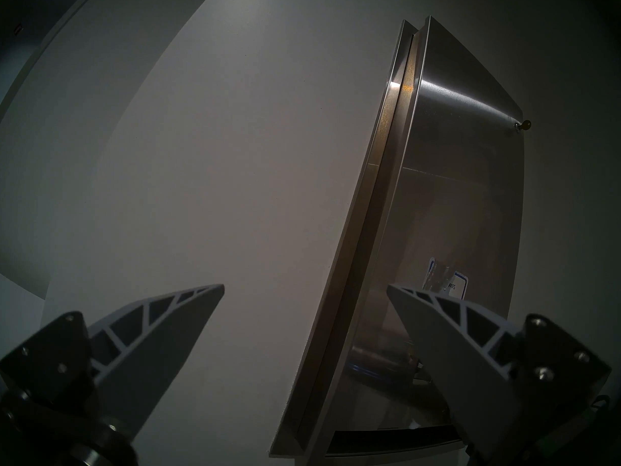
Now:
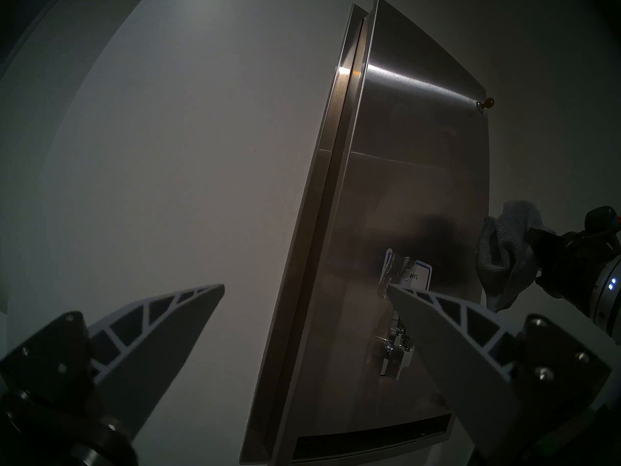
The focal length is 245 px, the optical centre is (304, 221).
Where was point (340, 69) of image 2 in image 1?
[391, 84]
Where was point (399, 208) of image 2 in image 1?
[443, 221]
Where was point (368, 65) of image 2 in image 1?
[422, 81]
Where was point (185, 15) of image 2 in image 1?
[249, 21]
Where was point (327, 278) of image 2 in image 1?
[375, 282]
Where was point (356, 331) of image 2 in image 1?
[397, 335]
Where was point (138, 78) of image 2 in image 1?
[205, 80]
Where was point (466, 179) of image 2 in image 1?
[503, 196]
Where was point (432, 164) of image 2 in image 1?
[474, 181]
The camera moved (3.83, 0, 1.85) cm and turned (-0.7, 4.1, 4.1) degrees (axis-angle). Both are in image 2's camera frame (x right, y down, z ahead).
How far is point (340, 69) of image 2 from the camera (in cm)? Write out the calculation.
Same point in image 1: (391, 84)
Lens distortion: too large to triangulate
Depth ≈ 35.0 cm
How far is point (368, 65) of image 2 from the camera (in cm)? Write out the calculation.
Same point in image 1: (422, 81)
Lens distortion: too large to triangulate
Depth ≈ 30.7 cm
